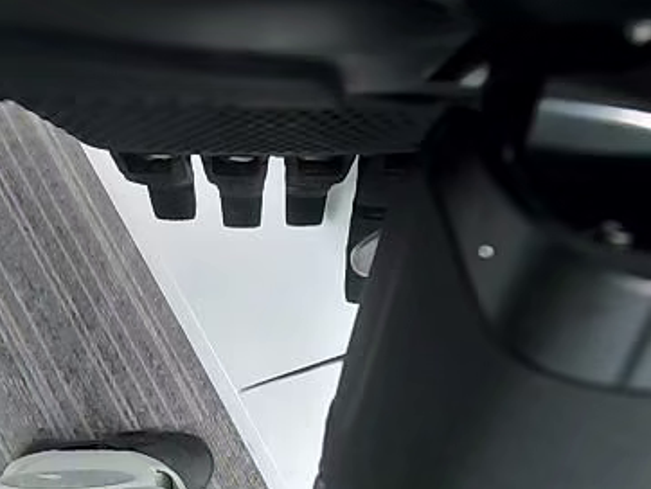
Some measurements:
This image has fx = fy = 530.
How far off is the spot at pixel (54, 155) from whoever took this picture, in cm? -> 59.8
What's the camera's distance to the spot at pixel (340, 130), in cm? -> 7.0
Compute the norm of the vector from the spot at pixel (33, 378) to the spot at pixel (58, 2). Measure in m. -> 0.581
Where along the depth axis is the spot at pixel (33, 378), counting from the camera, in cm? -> 52.9
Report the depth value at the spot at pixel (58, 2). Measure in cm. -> 4.5
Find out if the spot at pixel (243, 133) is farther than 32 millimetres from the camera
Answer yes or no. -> Yes
